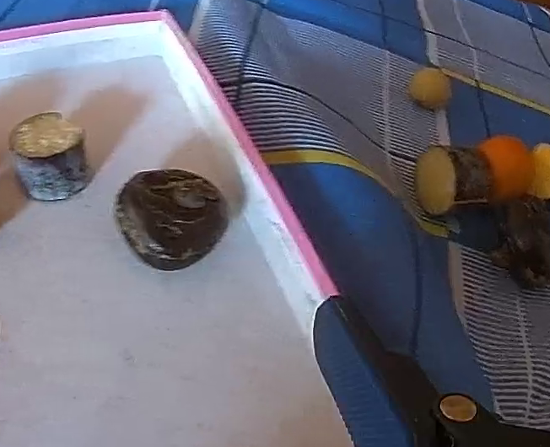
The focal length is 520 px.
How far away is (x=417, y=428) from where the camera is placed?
7.8 cm

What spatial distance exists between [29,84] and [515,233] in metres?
0.268

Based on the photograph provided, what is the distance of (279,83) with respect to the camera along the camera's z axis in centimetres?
27.1

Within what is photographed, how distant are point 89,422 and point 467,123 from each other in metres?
0.290

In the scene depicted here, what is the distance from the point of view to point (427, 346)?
0.638 ft

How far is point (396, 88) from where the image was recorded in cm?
33.3

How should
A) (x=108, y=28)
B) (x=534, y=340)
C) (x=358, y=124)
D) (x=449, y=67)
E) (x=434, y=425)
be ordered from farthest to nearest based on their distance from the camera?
(x=449, y=67) → (x=358, y=124) → (x=108, y=28) → (x=534, y=340) → (x=434, y=425)

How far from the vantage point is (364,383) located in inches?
3.65

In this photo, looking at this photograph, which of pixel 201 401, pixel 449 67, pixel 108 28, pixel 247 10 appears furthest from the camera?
pixel 449 67

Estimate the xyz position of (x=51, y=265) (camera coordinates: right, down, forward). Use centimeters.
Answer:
(-8.9, 1.8, 19.5)

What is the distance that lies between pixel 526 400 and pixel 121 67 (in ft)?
0.898

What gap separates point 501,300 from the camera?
243 mm

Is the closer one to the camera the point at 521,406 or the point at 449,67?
the point at 521,406

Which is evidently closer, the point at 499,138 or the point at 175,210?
the point at 175,210

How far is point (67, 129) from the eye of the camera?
0.210 meters

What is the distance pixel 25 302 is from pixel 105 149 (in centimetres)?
8.9

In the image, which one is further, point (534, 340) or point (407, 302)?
point (534, 340)

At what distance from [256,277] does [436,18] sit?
323mm

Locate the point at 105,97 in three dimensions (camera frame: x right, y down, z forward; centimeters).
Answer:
(-9.0, -6.7, 26.0)

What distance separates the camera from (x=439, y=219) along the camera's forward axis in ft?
0.876

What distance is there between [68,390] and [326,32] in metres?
0.287

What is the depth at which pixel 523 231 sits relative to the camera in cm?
23.3

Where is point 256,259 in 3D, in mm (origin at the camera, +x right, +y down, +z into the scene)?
(-7, 15, 218)
